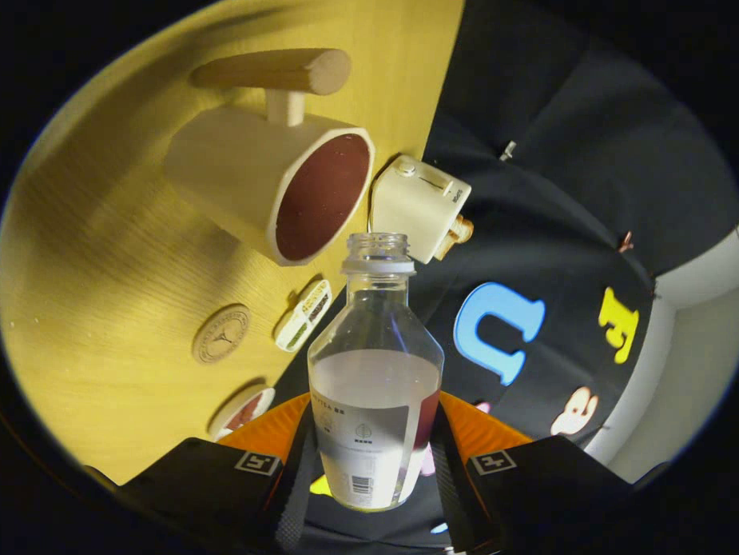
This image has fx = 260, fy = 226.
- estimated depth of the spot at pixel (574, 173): 71 cm
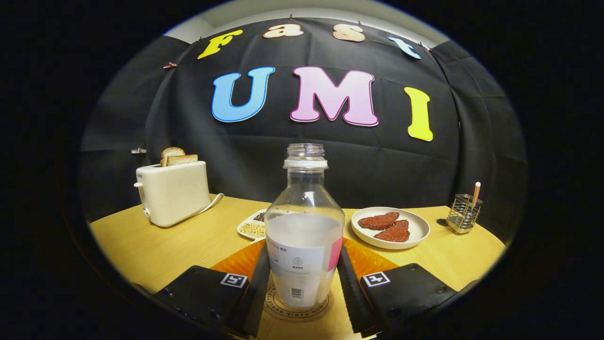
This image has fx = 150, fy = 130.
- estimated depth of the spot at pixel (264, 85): 52 cm
